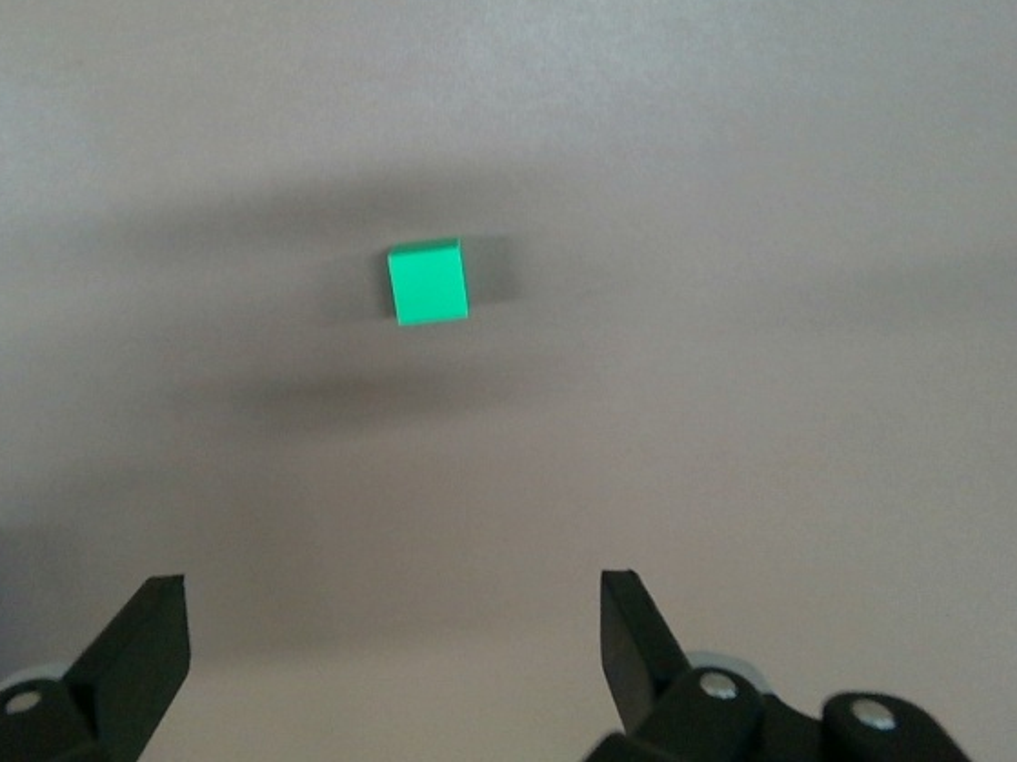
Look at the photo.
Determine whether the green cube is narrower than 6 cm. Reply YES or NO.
YES
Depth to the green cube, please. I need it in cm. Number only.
34.8
